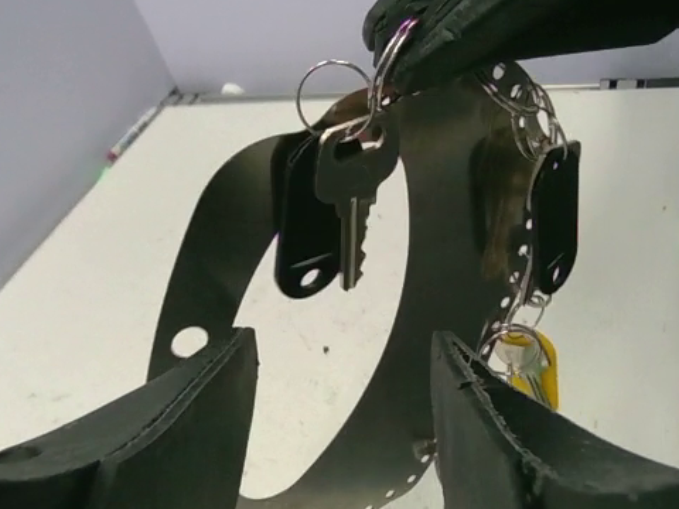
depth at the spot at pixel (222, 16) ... 34.7 in
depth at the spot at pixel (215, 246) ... 5.7 in
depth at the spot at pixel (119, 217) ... 29.8 in
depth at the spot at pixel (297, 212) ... 5.6 in
